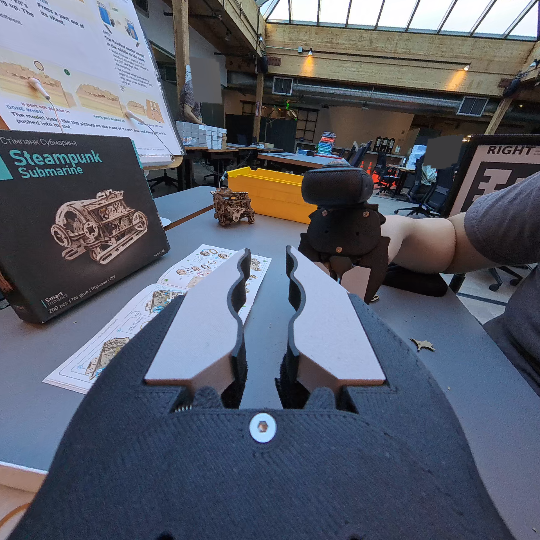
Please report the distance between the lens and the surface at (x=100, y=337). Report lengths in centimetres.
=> ~23.2 centimetres
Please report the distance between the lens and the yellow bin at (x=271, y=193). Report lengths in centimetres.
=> ~63.0 centimetres
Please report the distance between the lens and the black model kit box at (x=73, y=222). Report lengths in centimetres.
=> ~24.8 centimetres
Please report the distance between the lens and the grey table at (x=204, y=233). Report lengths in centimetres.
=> ~49.8 centimetres
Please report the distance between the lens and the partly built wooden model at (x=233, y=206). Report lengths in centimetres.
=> ~53.9 centimetres
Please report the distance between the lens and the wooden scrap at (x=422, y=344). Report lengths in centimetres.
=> ~28.4 centimetres
